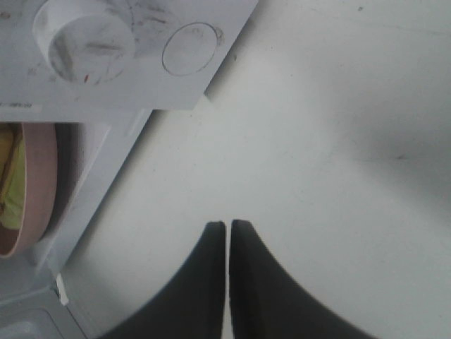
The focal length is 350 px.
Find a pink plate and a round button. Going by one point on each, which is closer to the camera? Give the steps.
Pink plate: at (42, 183), depth ≈ 28.3 cm
Round button: at (189, 48), depth ≈ 19.7 cm
Comparison: 19.7 < 28.3
Answer: round button
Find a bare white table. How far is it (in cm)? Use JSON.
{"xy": [339, 176], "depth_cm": 19.4}
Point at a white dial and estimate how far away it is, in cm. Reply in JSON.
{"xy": [85, 32], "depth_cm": 13.8}
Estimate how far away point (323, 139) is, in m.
0.199
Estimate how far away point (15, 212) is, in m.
0.340
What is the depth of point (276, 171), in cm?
22.2
